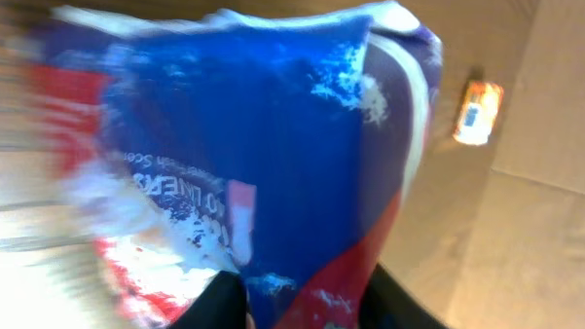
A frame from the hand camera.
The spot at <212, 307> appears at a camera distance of 6.5 centimeters.
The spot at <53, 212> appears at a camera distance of 13.0 centimeters.
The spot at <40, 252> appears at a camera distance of 13.5 centimeters.
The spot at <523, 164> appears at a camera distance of 57.4 centimeters.
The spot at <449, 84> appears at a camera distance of 36.6 centimeters.
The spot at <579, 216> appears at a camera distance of 52.9 centimeters.
